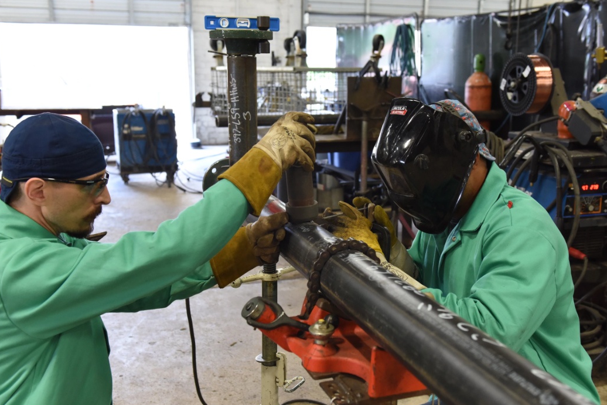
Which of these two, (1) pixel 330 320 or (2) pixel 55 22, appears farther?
(2) pixel 55 22

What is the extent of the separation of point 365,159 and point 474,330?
3.34m

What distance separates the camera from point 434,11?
11272mm

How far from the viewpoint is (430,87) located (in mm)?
7203

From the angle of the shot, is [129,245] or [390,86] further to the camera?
[390,86]

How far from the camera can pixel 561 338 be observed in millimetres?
1281

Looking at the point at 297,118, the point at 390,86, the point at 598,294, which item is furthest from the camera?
the point at 390,86

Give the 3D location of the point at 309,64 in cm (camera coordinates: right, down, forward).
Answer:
(12, -272, 1128)

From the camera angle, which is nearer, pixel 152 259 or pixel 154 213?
pixel 152 259

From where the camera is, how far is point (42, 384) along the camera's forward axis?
46.0 inches

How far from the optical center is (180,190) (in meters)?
6.96

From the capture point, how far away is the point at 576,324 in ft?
4.28

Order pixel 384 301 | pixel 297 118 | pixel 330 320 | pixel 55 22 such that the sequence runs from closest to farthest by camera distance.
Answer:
1. pixel 384 301
2. pixel 330 320
3. pixel 297 118
4. pixel 55 22

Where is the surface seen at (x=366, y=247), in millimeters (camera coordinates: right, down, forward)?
(126, 90, 1132)

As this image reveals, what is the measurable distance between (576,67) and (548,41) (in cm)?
41

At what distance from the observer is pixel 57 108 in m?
6.47

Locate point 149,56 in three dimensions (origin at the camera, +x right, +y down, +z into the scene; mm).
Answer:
(-2855, -2699, 10671)

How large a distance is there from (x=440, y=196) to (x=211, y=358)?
1922 millimetres

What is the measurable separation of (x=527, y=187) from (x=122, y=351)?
7.40 feet

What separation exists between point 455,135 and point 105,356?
979mm

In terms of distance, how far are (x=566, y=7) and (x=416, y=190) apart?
14.8 ft

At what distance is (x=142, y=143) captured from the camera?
7004 mm

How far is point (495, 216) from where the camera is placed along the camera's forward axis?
1.33m
